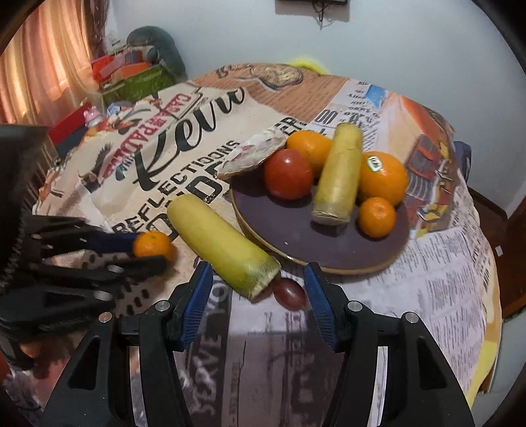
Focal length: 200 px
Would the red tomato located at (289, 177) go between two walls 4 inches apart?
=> yes
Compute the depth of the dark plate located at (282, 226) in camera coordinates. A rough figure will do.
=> ~7 inches
